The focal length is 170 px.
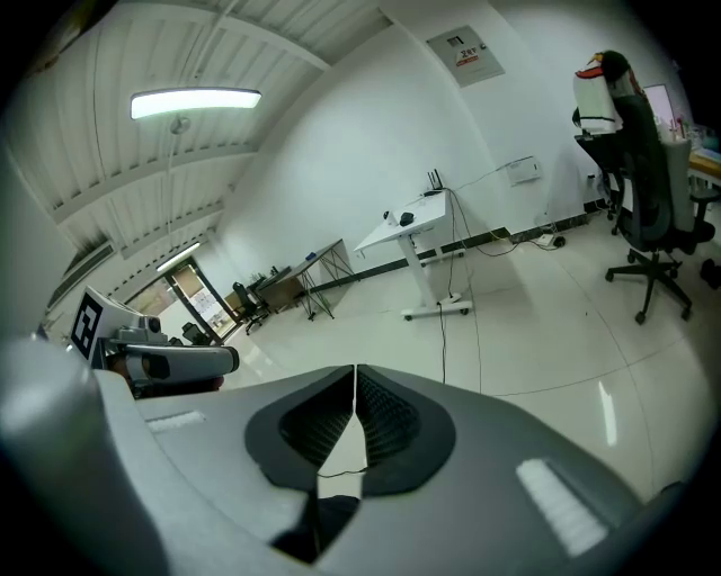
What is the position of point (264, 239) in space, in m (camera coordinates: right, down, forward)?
(-1.859, -0.853, 3.049)

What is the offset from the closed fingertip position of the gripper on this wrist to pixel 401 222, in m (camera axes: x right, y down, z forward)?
(0.251, -0.393, 0.807)

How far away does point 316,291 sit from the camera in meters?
3.268

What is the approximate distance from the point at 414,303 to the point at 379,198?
128.3 centimetres

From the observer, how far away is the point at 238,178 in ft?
8.062

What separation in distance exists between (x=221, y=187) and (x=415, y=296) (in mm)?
3852

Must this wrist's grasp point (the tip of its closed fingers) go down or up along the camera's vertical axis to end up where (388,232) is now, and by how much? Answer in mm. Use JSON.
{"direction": "up", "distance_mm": 360}

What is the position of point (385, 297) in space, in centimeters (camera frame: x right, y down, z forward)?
(30.1, 16.9, 184.3)

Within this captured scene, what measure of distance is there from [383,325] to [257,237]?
10.135 ft

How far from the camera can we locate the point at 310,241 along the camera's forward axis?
2.648 metres

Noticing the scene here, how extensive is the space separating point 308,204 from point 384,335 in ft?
6.751

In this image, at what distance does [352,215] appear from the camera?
84.44 inches

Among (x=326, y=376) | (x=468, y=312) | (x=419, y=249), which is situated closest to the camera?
(x=326, y=376)

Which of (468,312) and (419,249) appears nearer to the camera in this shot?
(468,312)

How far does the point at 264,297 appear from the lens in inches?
129.60

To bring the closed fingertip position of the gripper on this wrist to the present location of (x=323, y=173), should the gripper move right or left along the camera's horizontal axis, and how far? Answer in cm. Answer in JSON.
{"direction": "left", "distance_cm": 43.6}

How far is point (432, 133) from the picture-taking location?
4.180ft

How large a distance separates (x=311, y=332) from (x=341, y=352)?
2.424ft

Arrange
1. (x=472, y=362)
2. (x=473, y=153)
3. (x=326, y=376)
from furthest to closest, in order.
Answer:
(x=473, y=153) > (x=472, y=362) > (x=326, y=376)

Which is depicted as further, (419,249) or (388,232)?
(419,249)

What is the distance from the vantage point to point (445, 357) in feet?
2.962

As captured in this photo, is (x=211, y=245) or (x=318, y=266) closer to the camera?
(x=318, y=266)

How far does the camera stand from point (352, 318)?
6.009 ft

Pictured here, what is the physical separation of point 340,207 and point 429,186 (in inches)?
45.72

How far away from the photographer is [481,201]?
140.5 centimetres

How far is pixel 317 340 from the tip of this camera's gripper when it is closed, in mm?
1853

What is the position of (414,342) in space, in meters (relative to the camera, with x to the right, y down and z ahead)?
(0.394, 0.429, 1.133)
